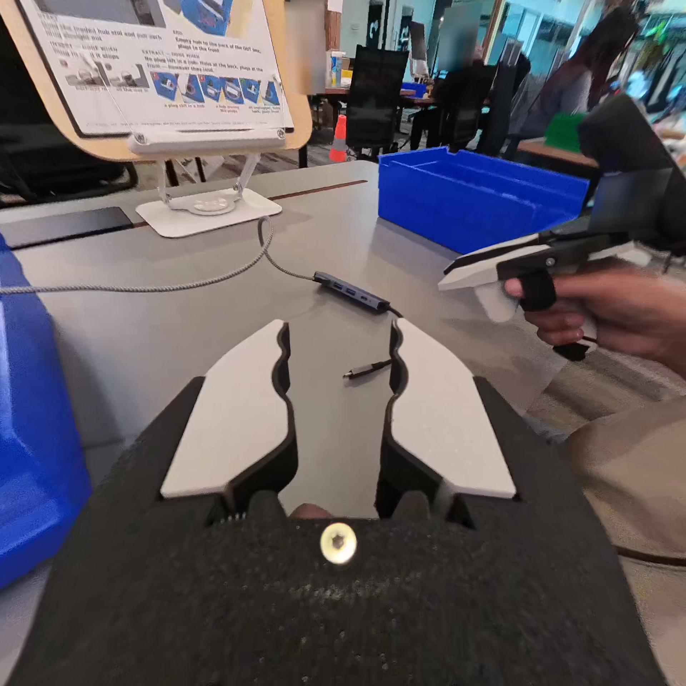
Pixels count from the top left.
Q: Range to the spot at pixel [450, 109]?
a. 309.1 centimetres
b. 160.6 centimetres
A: a. 309.1 centimetres
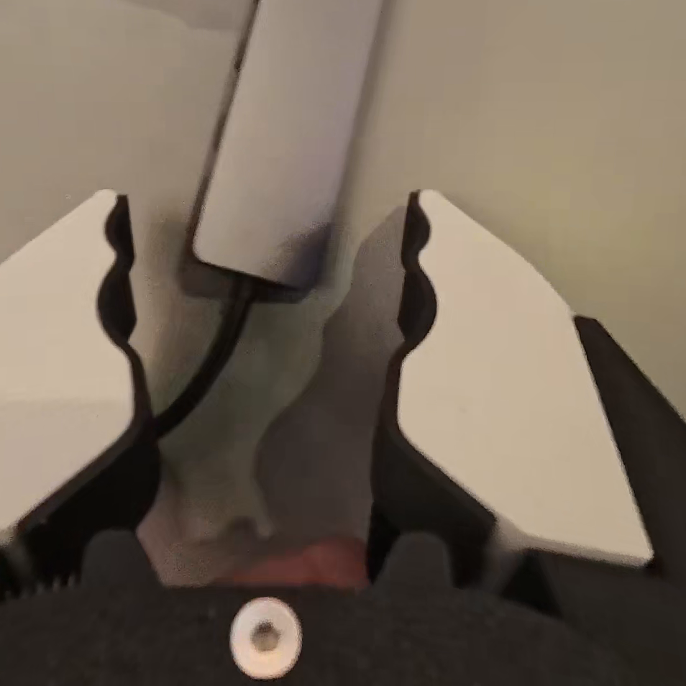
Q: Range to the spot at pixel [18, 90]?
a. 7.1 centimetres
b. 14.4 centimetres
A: b. 14.4 centimetres
